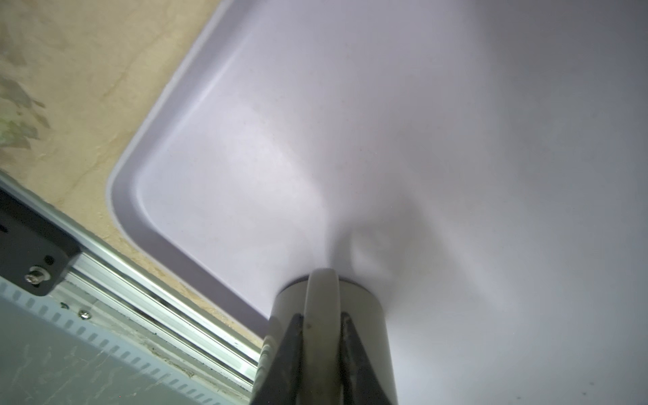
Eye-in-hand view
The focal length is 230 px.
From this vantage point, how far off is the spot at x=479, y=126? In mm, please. 100 millimetres from the camera.
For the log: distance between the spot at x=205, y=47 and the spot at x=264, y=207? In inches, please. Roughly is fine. I'd say 3 inches.
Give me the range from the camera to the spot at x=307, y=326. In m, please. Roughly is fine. That's 0.08 metres.
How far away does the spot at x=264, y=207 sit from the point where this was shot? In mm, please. Around 129 millimetres.
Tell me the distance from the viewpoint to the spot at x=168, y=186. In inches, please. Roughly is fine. The spot at x=168, y=186 sits about 5 inches away.
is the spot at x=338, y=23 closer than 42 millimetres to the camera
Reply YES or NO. NO
